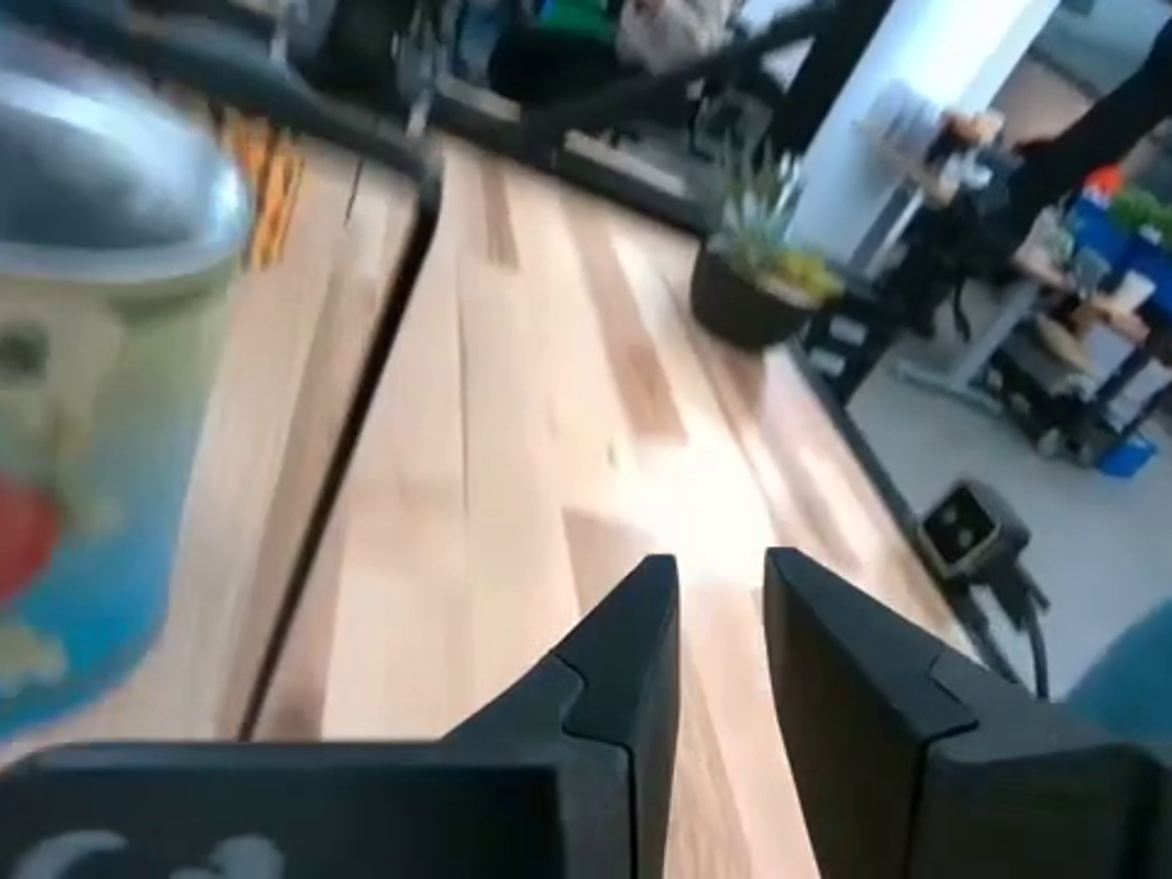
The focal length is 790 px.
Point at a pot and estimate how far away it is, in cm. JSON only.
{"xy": [748, 316], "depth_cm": 57.0}
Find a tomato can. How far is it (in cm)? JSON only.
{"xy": [54, 206], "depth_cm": 11.1}
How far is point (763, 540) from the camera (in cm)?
40.3
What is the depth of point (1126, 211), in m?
3.21
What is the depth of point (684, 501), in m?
0.40
